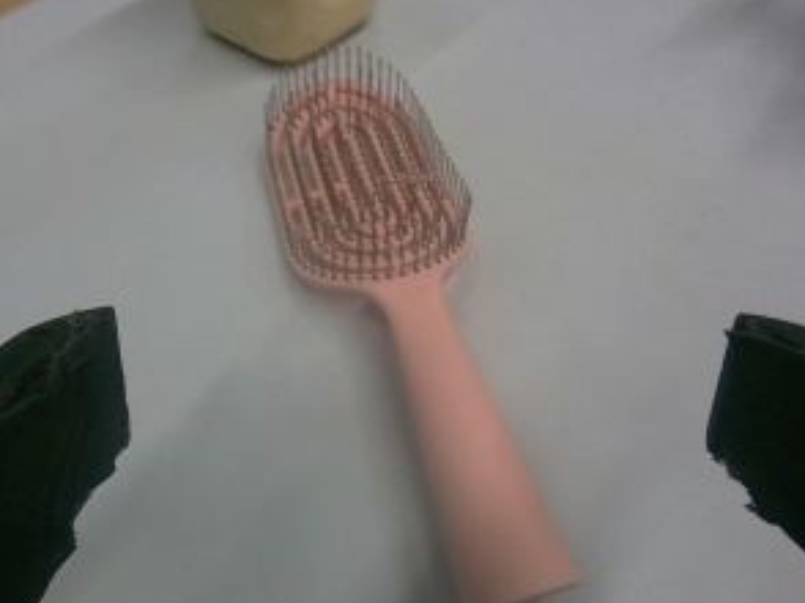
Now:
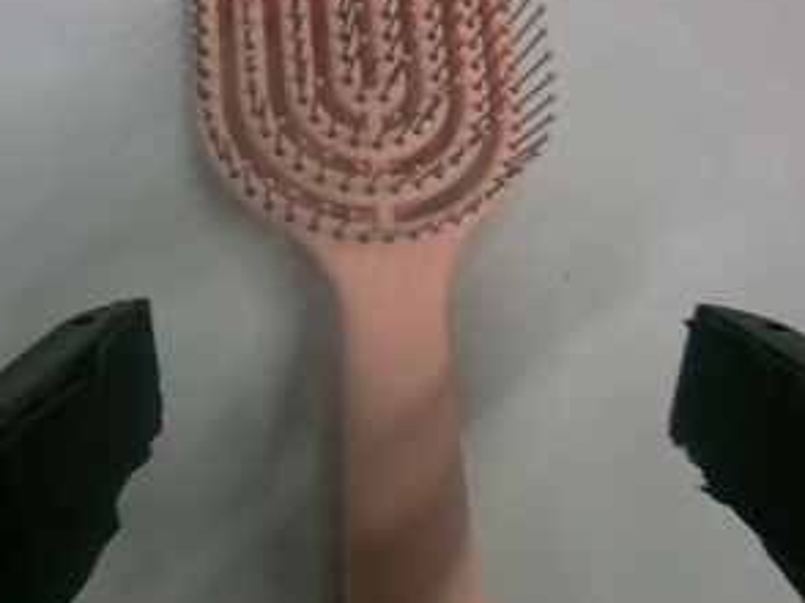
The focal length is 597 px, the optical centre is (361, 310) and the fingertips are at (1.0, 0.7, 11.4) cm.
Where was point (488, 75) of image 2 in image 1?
[432, 191]
